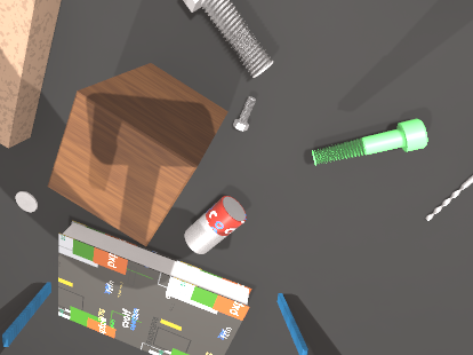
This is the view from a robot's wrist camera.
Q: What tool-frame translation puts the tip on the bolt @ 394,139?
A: 13.6 cm to the right, 6.0 cm up and 7.1 cm forward
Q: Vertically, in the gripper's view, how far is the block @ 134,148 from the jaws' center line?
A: 5.9 cm up
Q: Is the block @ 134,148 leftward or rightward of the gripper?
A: left
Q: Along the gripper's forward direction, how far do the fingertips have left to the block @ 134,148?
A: 2.6 cm
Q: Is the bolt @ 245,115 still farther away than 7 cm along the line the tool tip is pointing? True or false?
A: true
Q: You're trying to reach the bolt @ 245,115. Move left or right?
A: right
